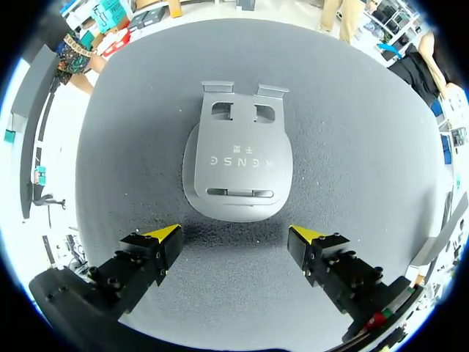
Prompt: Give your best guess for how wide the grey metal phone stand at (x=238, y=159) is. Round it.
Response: 3 inches.

